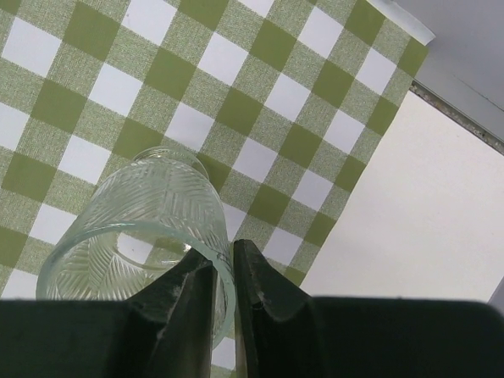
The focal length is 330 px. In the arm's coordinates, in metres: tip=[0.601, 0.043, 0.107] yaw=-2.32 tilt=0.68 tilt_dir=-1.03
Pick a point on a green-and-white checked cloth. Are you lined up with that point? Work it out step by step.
Green-and-white checked cloth: at (282, 91)
Going straight down, the gripper lands at: (199, 201)
Error right in the image ≈ 0.056 m
Error up in the image ≈ 0.074 m
Image right, in the arm's axes = (cos(yaw), sin(yaw)) = (cos(-2.32), sin(-2.32)) = (-0.681, -0.732)
Image up, in the arm's axes = (-sin(yaw), cos(yaw)) = (0.732, -0.681)
Move = error right * image right + error up * image up = 0.056 * (-0.681, -0.732) + 0.074 * (0.732, -0.681) = (0.016, -0.091) m
Goal = tip + move = (0.601, 0.043) + (0.016, -0.091) = (0.617, -0.048) m
Distance to move = sqrt(0.016^2 + (-0.091)^2) = 0.092 m
Lined up (within 0.02 m)? 0.092 >= 0.02, so no
